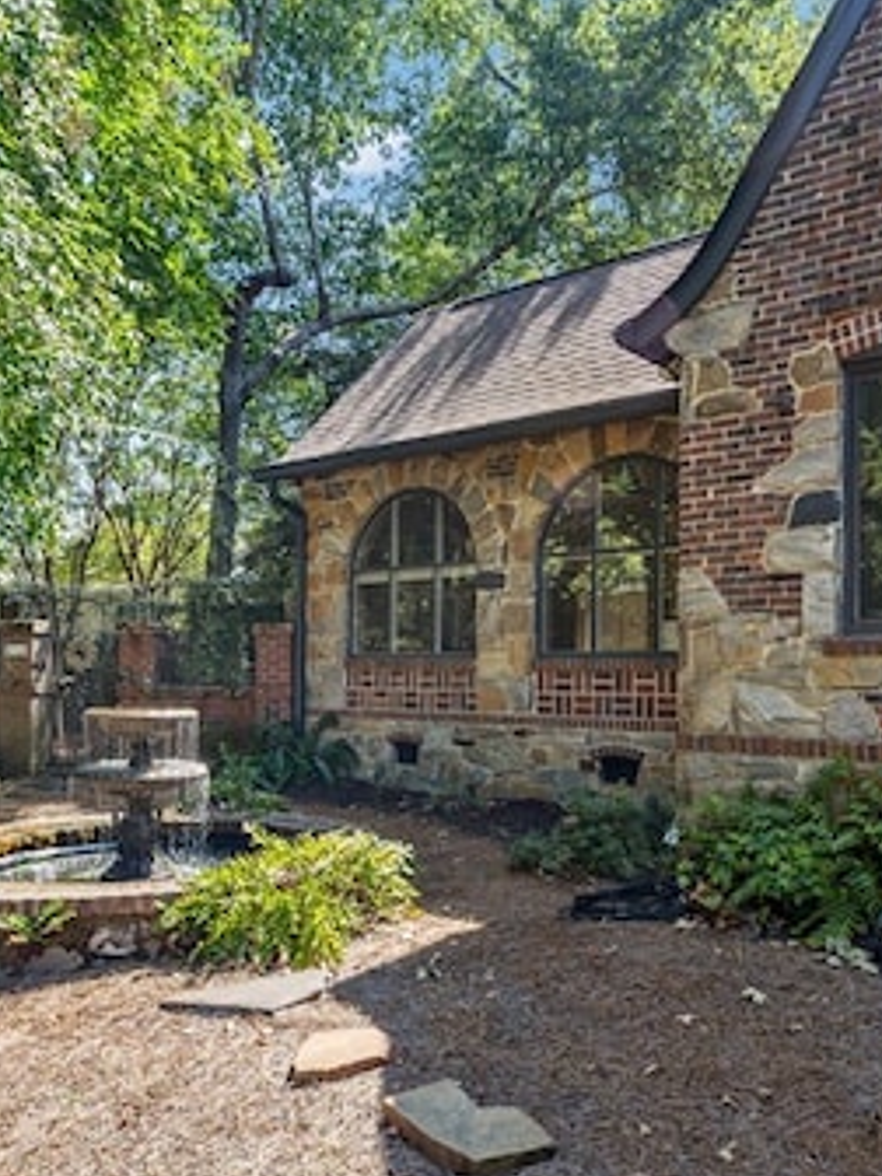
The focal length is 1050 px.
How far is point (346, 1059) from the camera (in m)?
3.68
